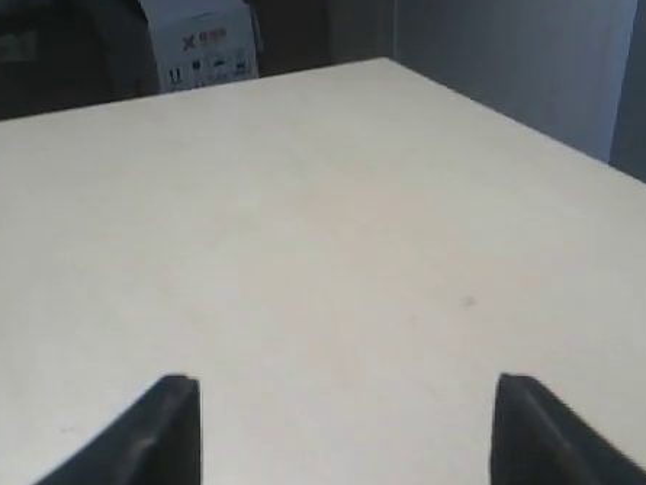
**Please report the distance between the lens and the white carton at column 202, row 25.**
approximately 133.8 cm

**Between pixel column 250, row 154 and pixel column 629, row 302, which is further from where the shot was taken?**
pixel column 250, row 154

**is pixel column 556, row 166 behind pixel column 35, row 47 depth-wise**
nope

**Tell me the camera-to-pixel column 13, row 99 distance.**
approximately 153.3 cm

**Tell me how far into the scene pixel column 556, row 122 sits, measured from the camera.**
approximately 104.0 cm

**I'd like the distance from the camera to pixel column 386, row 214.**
approximately 46.8 cm

